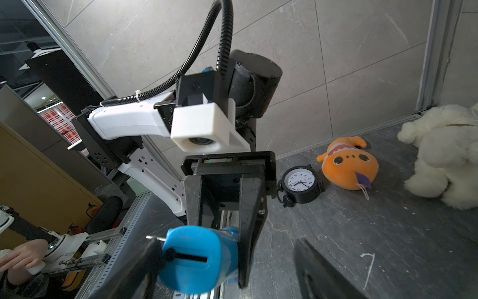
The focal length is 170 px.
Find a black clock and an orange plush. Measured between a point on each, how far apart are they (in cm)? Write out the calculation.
Black clock: pixel (301, 184), depth ≈ 48.8 cm
Orange plush: pixel (349, 165), depth ≈ 40.2 cm
Offset in the image plane ≈ 9.9 cm
Depth offset = 48.8 - 40.2 = 8.6 cm
Total distance = sqrt(offset in the image plane^2 + depth offset^2) = sqrt(9.9^2 + 8.6^2) = 13.1 cm
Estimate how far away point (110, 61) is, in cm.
58.0
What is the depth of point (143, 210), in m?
0.81
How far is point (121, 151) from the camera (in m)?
0.38
